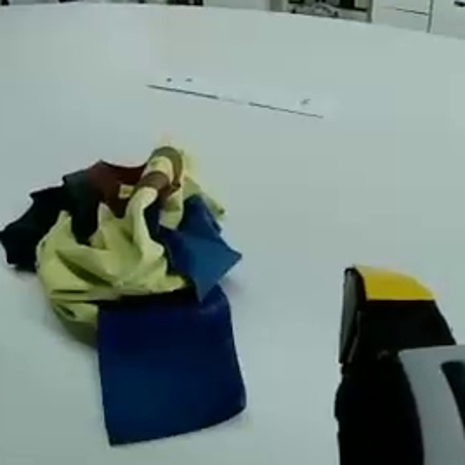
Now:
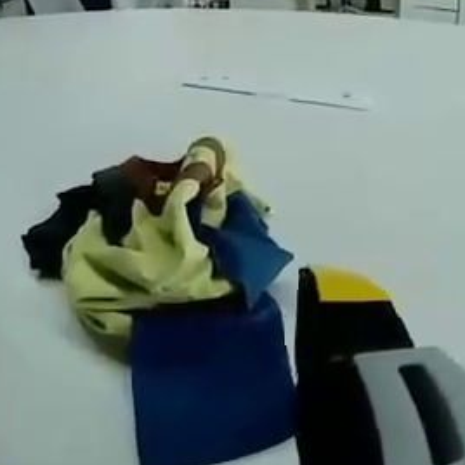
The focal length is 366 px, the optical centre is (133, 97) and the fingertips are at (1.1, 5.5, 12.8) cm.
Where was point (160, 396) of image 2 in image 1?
[124, 377]
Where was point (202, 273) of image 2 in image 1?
[158, 269]
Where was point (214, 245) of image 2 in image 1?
[169, 245]
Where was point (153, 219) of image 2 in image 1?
[117, 220]
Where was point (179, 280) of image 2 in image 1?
[138, 275]
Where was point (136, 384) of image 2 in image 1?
[102, 367]
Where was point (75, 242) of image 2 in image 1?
[48, 239]
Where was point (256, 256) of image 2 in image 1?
[206, 255]
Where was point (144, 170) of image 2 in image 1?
[109, 175]
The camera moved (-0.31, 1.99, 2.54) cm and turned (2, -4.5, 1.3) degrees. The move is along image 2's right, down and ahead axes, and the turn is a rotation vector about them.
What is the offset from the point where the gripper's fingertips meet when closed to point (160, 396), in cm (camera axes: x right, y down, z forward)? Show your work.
In image 1: (124, 377)
Lens distortion: too large to triangulate
Depth ≈ 15.3 cm
Right of the camera ≈ 1.5 cm
Down from the camera ≈ 16.6 cm
Offset = (right, down, depth) − fingertips = (1.5, 16.6, 15.3) − (1.1, 5.5, 12.8) = (0.4, 11.1, 2.5) cm
Is that point where the fingertips would close? no
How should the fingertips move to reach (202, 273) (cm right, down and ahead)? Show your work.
In image 1: (158, 269)
Lens distortion: too large to triangulate
Depth ≈ 19.1 cm
Right of the camera ≈ 3.9 cm
Down from the camera ≈ 10.1 cm
Offset = (right, down, depth) − fingertips = (3.9, 10.1, 19.1) − (1.1, 5.5, 12.8) = (2.8, 4.6, 6.3) cm
Is that point where the fingertips would close? no
